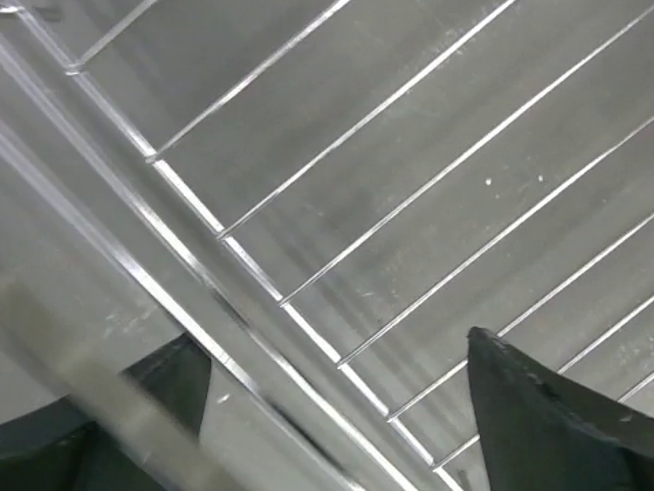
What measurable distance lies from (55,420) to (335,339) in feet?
0.424

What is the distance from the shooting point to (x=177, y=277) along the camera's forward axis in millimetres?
188

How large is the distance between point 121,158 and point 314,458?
0.452 ft

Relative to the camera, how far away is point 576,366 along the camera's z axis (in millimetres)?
228

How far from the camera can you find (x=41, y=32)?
0.162 metres

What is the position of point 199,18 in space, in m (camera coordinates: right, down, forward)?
(-0.039, -0.070, 0.168)

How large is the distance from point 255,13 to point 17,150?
3.38 inches

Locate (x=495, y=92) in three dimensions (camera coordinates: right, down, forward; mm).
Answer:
(59, -54, 190)

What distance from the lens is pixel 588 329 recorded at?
0.735 ft

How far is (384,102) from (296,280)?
0.228ft

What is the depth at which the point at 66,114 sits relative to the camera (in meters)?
0.168

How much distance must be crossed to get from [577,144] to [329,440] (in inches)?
5.93

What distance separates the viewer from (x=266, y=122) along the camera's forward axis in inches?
7.07

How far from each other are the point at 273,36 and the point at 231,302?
0.091 meters

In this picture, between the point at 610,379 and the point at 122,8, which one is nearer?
the point at 122,8

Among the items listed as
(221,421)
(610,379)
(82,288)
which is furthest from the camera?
(610,379)

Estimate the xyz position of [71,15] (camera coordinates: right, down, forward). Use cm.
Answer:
(-7.6, -6.8, 16.2)

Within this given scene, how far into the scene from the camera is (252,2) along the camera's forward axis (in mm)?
170

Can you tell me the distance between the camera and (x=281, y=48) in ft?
0.571

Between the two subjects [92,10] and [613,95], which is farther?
[613,95]

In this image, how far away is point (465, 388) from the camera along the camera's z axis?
0.221 meters

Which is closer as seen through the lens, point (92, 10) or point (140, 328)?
point (92, 10)

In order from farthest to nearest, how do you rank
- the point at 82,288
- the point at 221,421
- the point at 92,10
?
the point at 221,421 → the point at 82,288 → the point at 92,10
